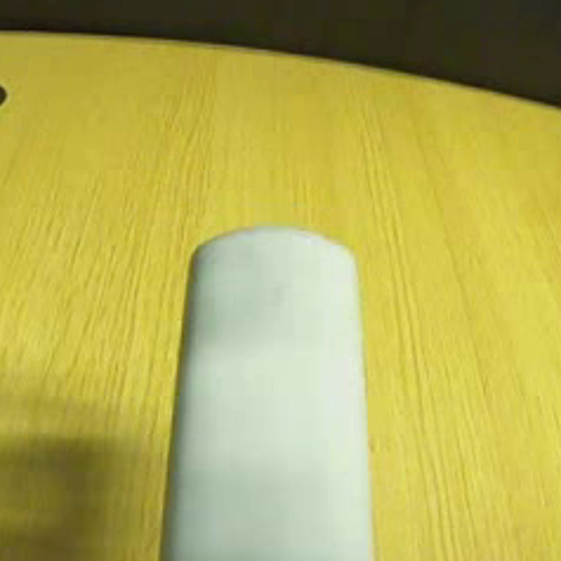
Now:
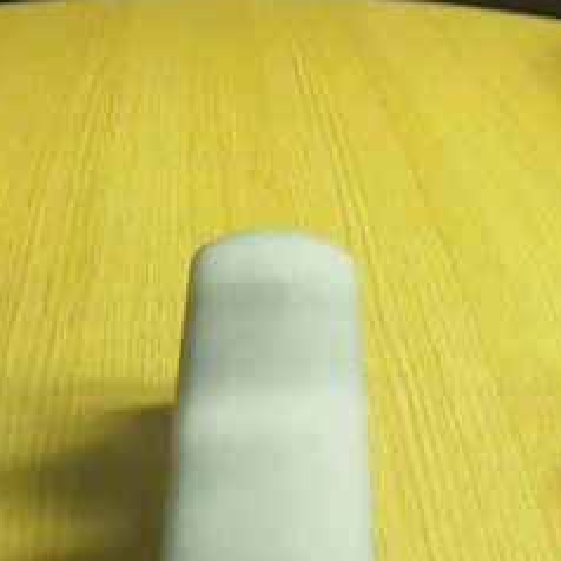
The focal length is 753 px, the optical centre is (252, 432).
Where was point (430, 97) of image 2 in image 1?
[481, 200]
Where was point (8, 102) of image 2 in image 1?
[106, 151]
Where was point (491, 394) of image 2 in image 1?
[496, 491]
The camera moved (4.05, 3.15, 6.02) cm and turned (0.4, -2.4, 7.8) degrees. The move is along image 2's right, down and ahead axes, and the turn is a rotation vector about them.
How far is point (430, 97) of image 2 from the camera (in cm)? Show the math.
In image 1: (481, 200)
Lens distortion: too large to triangulate
Estimated depth ~ 38.3 cm
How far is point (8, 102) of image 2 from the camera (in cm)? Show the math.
In image 1: (106, 151)
Lens distortion: too large to triangulate
Estimated depth ~ 37.1 cm
